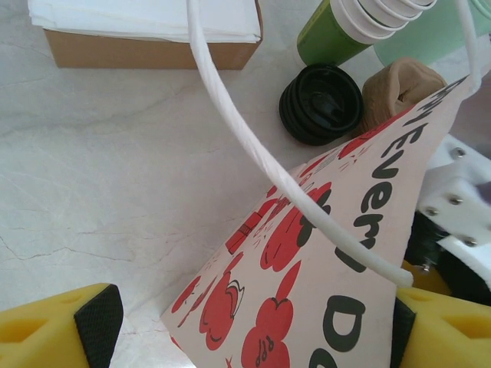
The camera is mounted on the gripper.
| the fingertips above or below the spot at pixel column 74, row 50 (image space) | below |
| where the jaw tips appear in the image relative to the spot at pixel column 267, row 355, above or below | above |
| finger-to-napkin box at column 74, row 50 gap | 0.287 meters |
